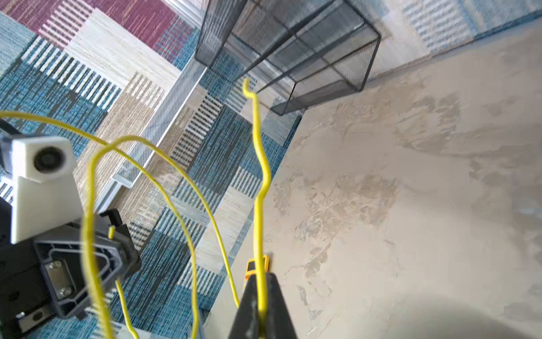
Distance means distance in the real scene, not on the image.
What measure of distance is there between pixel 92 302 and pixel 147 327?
647 millimetres

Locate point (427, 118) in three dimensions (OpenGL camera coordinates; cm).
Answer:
(25.3, 7.8, -37.4)

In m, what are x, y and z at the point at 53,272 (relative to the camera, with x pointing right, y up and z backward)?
(-0.168, -0.074, -0.172)

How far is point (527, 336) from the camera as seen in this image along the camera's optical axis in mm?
200

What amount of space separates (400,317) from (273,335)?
0.287 m

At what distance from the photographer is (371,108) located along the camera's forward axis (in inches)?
19.75

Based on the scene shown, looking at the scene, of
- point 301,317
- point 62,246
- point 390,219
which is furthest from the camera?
point 301,317

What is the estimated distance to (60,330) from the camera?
588 mm

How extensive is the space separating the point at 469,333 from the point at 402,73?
16.57 inches

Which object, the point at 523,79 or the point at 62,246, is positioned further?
the point at 523,79

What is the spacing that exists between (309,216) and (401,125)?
0.794 feet

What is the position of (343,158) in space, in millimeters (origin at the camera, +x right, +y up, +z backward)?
(157, 24, -497)

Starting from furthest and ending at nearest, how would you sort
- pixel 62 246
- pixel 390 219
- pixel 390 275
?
pixel 390 219 > pixel 390 275 > pixel 62 246

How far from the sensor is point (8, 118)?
1.696ft

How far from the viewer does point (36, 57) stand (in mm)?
532

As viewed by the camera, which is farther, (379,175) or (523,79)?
(379,175)

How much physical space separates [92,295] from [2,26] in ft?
2.400

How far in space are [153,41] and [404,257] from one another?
2.534ft

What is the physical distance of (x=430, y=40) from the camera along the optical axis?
42.7 centimetres

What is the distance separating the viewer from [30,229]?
0.182 m

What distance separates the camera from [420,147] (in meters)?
0.360

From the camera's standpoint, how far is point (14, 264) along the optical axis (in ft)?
0.532

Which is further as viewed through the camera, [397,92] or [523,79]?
[397,92]
